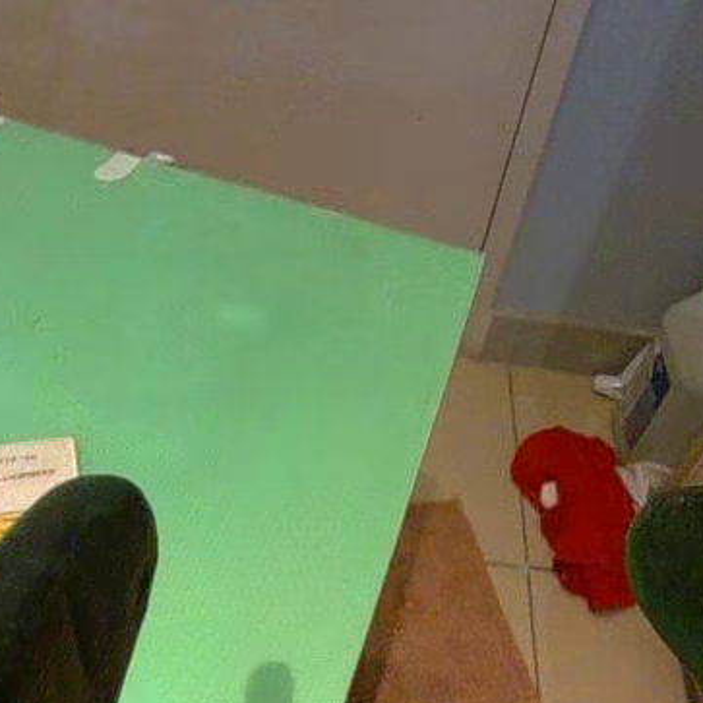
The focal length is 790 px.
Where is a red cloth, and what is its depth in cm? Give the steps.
Position in the image: (585, 527)
Edge pixels: (545, 536), (630, 497)
Apparent size = sqrt((630 - 545)^2 + (536 - 497)^2) = 94 px
Actual size: about 11.5 cm
Distance from the camera = focal length * actual size / apparent size = 790 * 11.5 / 94 = 96.6 cm
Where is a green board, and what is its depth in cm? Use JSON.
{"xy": [241, 349], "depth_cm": 39.9}
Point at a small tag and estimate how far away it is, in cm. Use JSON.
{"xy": [0, 483], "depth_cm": 32.3}
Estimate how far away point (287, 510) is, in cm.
33.4
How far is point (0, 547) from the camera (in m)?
0.078
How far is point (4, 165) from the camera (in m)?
0.488
